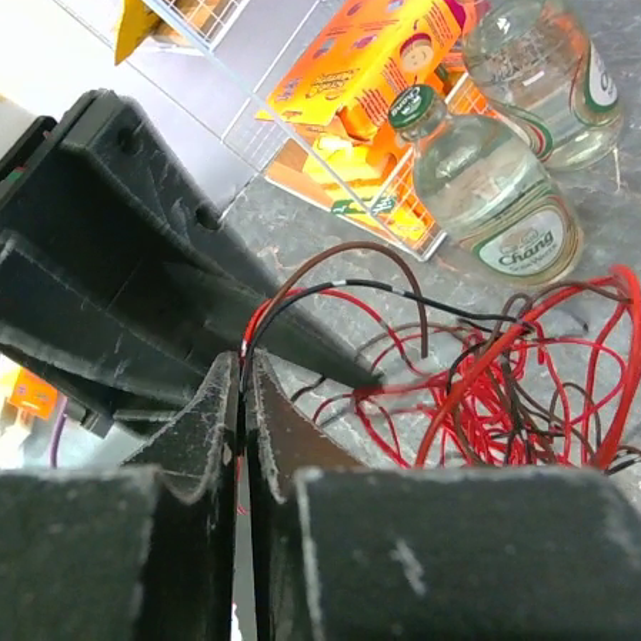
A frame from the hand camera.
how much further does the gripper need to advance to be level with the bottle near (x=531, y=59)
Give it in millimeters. 229 millimeters
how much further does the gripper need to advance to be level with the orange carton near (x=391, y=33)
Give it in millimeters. 294 millimeters
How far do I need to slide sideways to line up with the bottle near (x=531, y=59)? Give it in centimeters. Right by 17.0 centimeters
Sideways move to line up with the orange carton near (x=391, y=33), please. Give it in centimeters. Right by 10.3 centimeters
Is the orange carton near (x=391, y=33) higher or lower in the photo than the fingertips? Higher
